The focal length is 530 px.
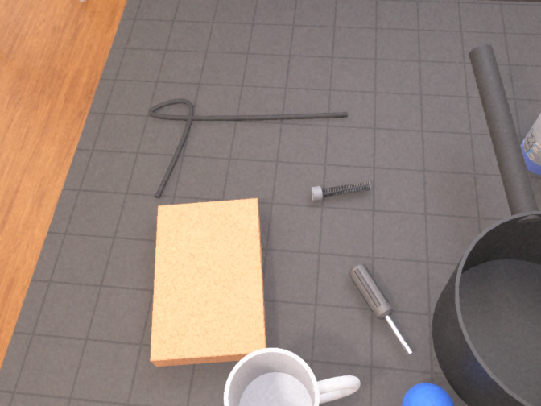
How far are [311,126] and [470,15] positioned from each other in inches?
10.79

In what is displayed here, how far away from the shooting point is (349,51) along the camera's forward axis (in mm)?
672

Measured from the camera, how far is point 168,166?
596 millimetres

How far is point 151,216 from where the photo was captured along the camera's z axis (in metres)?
0.570

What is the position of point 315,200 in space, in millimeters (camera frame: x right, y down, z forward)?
(48, -3, 560)

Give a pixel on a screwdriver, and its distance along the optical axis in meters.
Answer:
(375, 299), 0.494 meters

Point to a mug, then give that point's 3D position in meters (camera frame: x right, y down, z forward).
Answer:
[282, 382], at (0.010, 0.161, 0.476)

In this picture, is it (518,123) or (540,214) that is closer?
(540,214)

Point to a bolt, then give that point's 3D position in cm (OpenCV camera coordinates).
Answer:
(338, 190), at (7.2, -1.3, 56.2)

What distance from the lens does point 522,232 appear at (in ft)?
1.548

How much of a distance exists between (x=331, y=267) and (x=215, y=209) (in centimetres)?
13.2

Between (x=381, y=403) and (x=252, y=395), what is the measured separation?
0.374ft

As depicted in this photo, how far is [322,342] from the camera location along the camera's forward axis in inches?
19.49

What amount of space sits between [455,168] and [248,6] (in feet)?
1.169

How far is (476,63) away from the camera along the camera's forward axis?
0.498 m

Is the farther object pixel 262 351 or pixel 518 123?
pixel 518 123

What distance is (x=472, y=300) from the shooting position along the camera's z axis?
0.504 metres

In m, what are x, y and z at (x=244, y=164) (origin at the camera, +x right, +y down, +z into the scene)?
(-0.030, -0.043, 0.596)

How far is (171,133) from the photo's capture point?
0.623m
